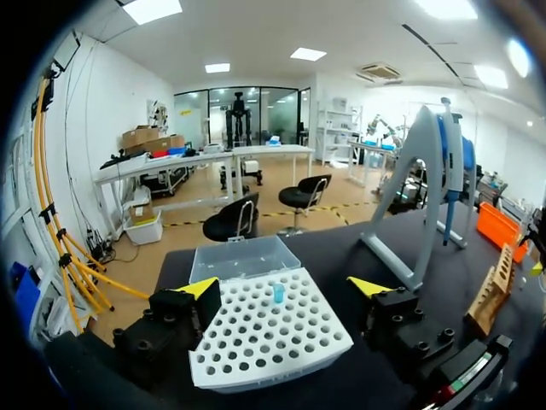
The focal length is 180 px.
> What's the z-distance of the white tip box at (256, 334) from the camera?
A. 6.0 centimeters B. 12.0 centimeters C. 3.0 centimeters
B
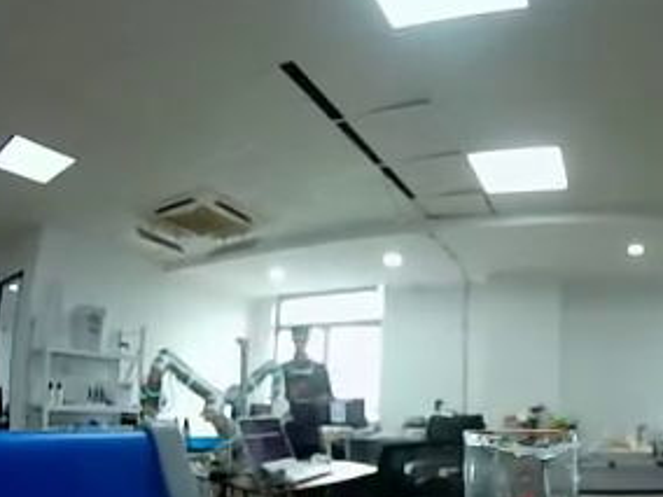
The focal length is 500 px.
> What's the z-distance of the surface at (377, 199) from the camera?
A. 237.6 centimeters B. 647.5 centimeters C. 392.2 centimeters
C
